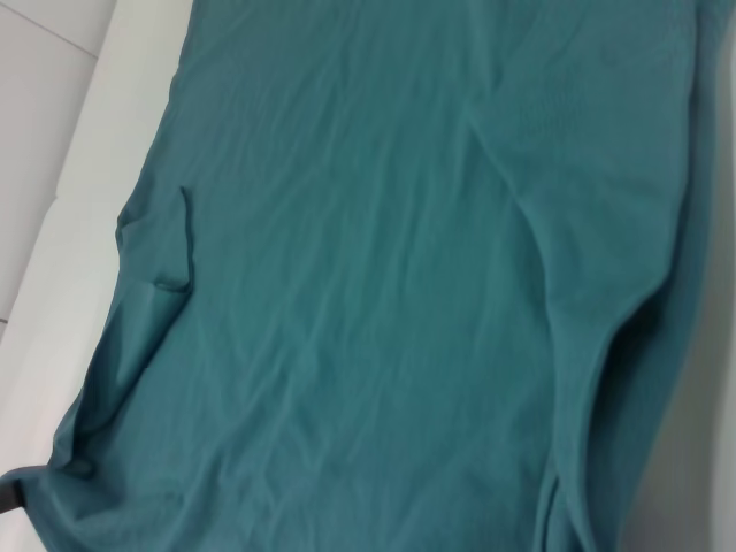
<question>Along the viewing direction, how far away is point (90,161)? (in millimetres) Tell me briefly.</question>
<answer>By my estimate, point (90,161) is 807 millimeters from the camera.</answer>
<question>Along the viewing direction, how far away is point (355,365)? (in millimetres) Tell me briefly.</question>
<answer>From the lens, point (355,365) is about 315 millimeters away.</answer>
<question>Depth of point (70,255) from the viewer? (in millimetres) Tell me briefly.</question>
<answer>From the lens, point (70,255) is about 734 millimeters away.</answer>
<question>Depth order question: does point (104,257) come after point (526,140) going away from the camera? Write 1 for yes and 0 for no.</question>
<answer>1</answer>
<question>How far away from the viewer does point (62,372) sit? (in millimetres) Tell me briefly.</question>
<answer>The picture puts point (62,372) at a depth of 622 millimeters.</answer>
